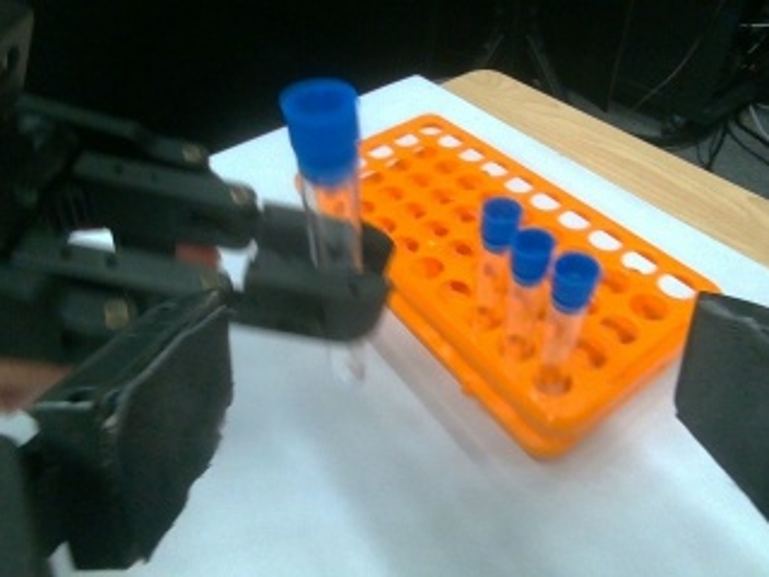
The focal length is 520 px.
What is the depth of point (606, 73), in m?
1.359
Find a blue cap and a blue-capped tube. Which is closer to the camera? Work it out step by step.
Blue cap: pixel (320, 99), depth ≈ 11.2 cm
Blue-capped tube: pixel (575, 268), depth ≈ 18.2 cm
Comparison: 11.2 < 18.2
Answer: blue cap
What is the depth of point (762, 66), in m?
1.537
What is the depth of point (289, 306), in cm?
13.7
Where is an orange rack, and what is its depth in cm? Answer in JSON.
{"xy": [433, 171], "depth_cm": 34.3}
